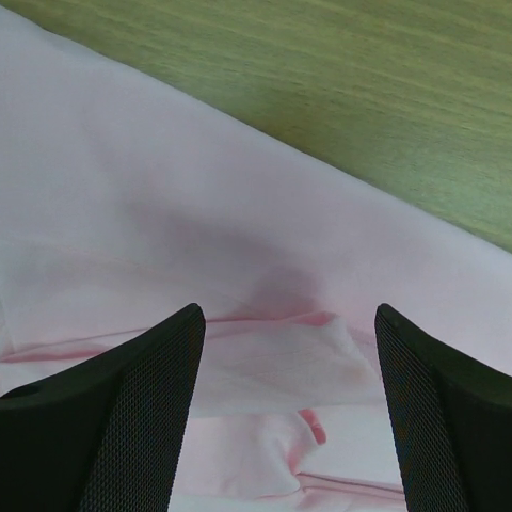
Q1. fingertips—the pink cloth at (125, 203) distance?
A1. 8.8 centimeters

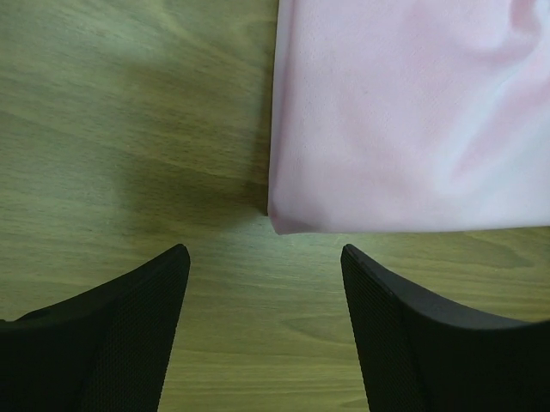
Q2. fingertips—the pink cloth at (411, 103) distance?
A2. 9.6 centimeters

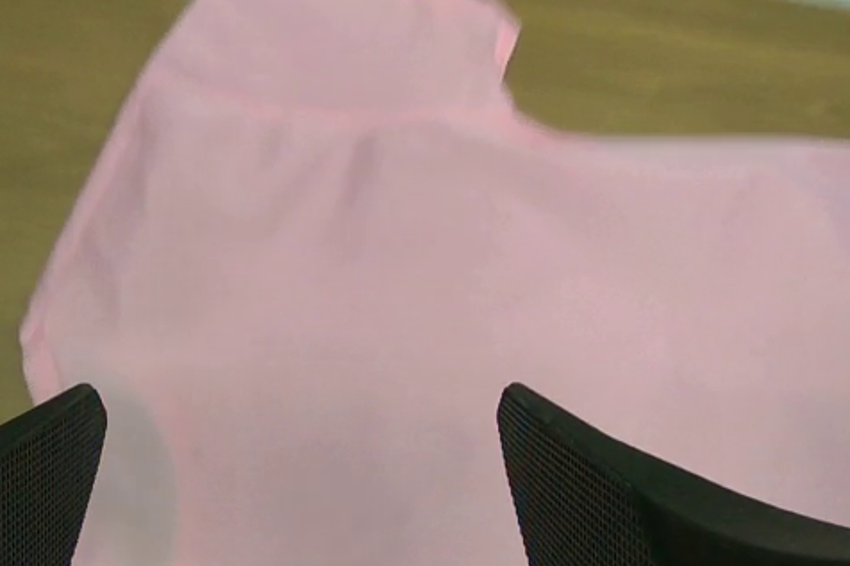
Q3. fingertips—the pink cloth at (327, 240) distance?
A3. 19.6 centimeters

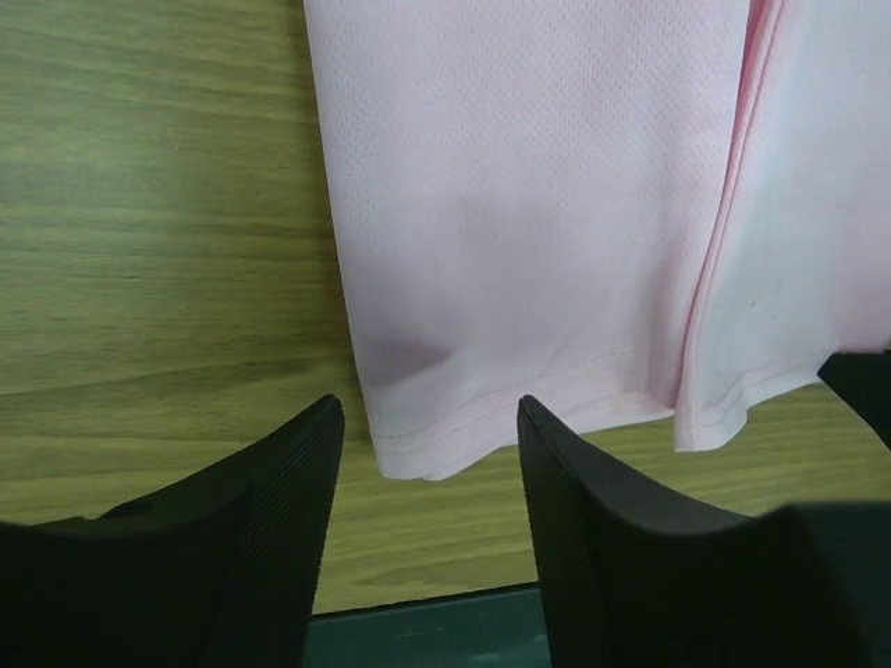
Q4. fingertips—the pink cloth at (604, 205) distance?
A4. 8.0 centimeters

